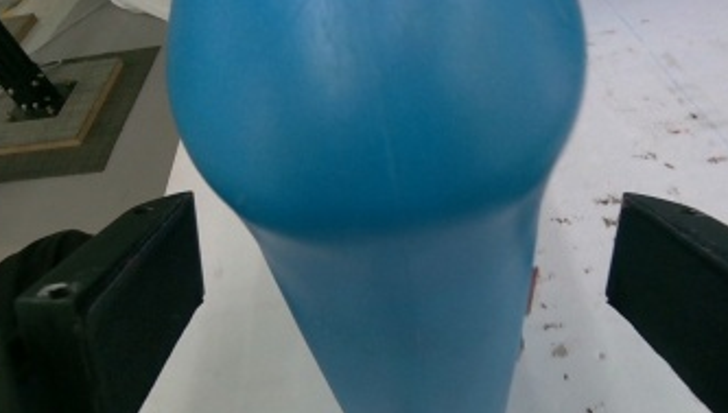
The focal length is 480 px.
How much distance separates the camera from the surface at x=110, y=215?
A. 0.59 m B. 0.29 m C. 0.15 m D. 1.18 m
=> D. 1.18 m
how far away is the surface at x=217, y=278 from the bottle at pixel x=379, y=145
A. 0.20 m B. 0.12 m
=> A. 0.20 m
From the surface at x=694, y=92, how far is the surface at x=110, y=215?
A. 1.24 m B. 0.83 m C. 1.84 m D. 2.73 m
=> A. 1.24 m
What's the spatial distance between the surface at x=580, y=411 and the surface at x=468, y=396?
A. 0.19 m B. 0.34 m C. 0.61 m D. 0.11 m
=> D. 0.11 m
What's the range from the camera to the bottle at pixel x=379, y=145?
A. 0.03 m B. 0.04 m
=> B. 0.04 m
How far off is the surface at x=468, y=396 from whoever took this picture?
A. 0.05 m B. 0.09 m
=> B. 0.09 m
